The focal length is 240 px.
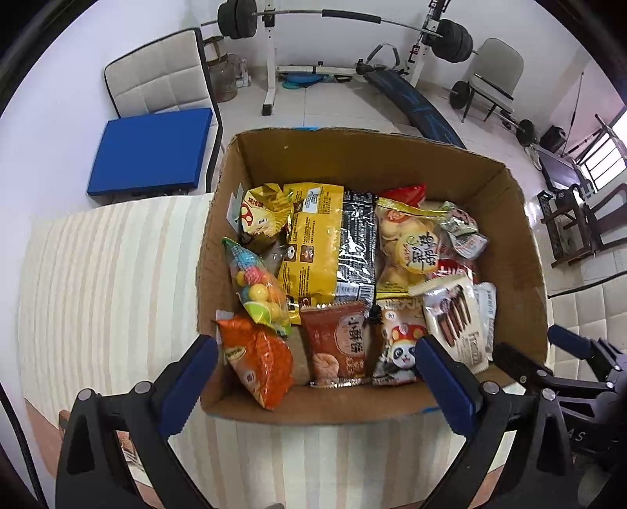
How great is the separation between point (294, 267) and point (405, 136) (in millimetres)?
176

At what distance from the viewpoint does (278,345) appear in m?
0.20

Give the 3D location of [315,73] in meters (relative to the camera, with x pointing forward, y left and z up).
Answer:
(1.309, -0.009, 1.337)

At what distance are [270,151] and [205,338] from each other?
20.0cm

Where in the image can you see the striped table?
[98, 274]

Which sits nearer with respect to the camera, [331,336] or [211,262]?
[211,262]

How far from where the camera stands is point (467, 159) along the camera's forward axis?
0.734 feet

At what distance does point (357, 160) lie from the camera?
0.808ft

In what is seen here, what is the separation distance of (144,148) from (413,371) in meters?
0.85

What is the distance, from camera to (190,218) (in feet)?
0.98

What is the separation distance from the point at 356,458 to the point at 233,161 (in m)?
0.35

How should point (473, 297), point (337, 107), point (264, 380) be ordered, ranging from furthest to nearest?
1. point (337, 107)
2. point (473, 297)
3. point (264, 380)

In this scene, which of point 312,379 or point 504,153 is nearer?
point 312,379

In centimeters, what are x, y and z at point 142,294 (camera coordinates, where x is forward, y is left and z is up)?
(26.4, 23.1, -4.0)

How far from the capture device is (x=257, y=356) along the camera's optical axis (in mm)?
179

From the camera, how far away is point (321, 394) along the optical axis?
0.655 ft

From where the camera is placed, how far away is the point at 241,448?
0.21m

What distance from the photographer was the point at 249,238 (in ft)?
0.74
